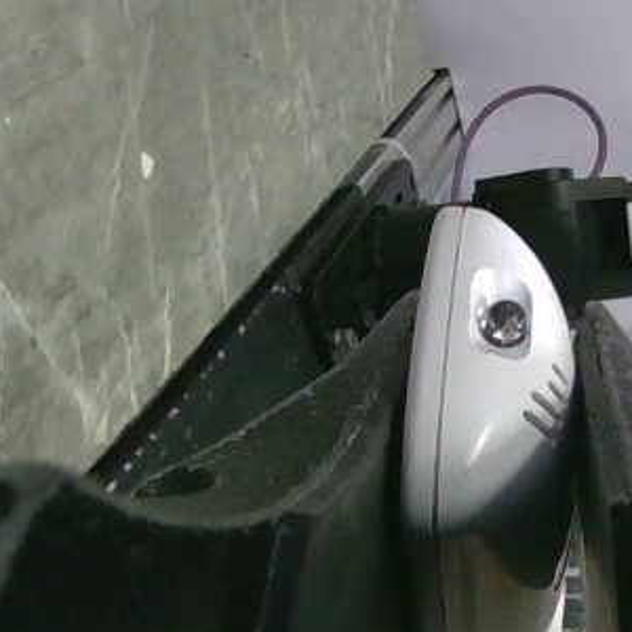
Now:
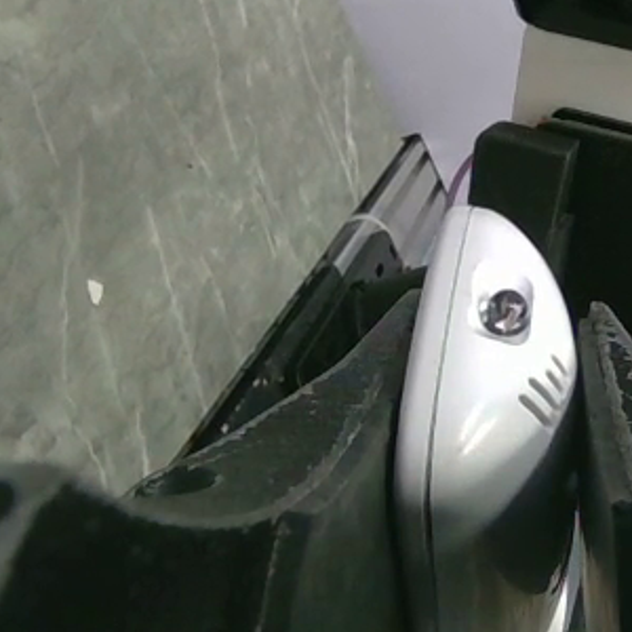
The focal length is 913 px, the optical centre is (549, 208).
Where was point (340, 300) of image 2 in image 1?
[360, 221]
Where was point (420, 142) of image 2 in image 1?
[447, 77]
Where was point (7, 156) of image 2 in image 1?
[86, 8]
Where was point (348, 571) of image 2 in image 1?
on the gripper
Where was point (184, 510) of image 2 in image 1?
on the gripper
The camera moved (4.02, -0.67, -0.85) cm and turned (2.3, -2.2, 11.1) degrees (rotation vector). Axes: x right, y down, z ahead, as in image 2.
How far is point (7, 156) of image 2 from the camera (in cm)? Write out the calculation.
In image 1: (86, 8)
Lens distortion: small
Without the rotation = (86, 8) rotated by (-2.3, 2.2, -11.1) degrees = (106, 136)
Disparity in x = 106 − 7 = 99 px
Pixels from centre = 106 − 549 = -443 px
Depth = (focal length × move right − pixels from centre × move ahead) ÷ disparity = (913 × 4.02 − (-443) × (-0.85)) ÷ 99 = (3670.26 − 376.55) ÷ 99 = 3293.71 ÷ 99 = 33.3 cm
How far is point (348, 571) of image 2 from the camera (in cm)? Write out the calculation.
In image 1: it moves with the camera, so can't triangulate
Depth ≈ 7.8 cm
